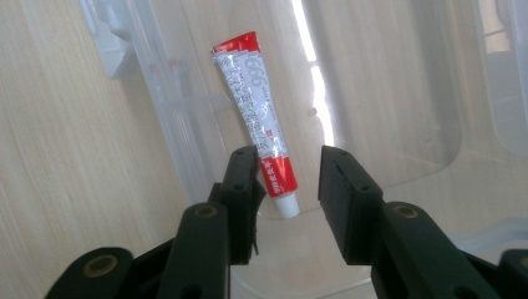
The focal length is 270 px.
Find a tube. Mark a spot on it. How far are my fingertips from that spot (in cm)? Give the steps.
Where the fingertips would meet: at (284, 165), depth ≈ 11.2 cm
Tube: at (237, 56), depth ≈ 17.6 cm
Ahead = object depth - fingertip depth = 17.6 - 11.2 = 6.4 cm
Right of the fingertips ≈ -2.6 cm
Down from the fingertips ≈ -6.7 cm
Distance = √(ahead² + right² + down²) = √(6.4² + (-2.6)² + (-6.7)²) = 9.6 cm
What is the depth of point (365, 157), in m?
0.208
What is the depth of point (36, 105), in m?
0.191
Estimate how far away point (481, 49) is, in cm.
19.9
